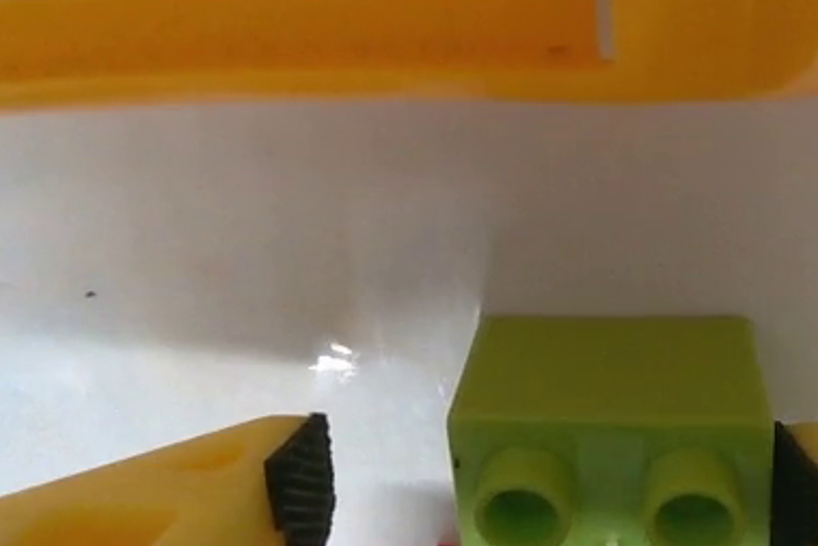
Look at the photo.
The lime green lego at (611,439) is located 1.6 centimeters from the end effector's fingertips.
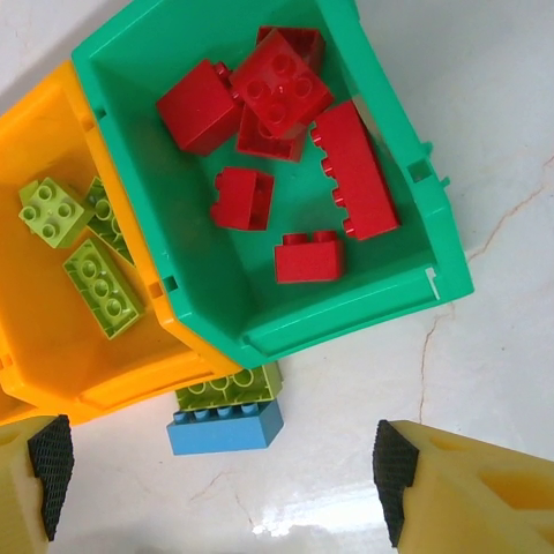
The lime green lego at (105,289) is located 23.3 centimeters from the end effector's fingertips.
